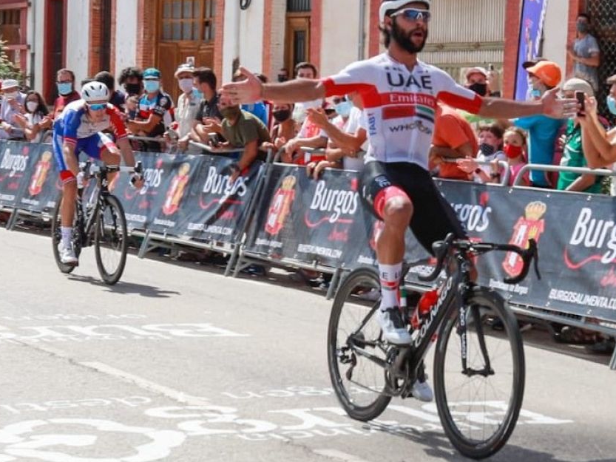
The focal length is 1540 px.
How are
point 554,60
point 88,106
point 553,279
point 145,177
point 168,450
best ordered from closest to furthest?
point 168,450 → point 553,279 → point 88,106 → point 145,177 → point 554,60

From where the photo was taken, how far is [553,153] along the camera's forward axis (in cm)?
1278

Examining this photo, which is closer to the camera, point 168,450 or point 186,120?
point 168,450

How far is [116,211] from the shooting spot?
13.8m

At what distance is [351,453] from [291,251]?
720 centimetres

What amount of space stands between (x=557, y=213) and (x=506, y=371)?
445cm

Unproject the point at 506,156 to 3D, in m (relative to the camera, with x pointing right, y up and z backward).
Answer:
(1.71, 0.65, -13.41)

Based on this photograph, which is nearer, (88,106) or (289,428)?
(289,428)

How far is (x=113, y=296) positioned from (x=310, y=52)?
1383 centimetres

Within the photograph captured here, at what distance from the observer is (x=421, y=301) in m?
7.53

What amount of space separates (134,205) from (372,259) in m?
4.80

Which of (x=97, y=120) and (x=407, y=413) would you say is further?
(x=97, y=120)

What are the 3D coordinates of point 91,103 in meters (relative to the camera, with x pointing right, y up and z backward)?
(-1.96, 1.15, -13.84)

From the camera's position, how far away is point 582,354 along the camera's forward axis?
10988mm

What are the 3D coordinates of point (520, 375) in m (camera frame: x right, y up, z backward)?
(0.94, -0.64, -6.90)

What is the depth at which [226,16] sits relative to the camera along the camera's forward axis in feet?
92.5

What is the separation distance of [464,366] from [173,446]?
4.57 feet

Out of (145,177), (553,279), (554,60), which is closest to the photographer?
(553,279)

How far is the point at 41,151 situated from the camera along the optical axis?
63.7ft

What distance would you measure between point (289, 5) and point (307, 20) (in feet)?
2.12

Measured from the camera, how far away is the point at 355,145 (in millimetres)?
8837

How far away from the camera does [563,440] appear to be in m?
7.65

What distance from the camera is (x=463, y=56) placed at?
23.1 meters
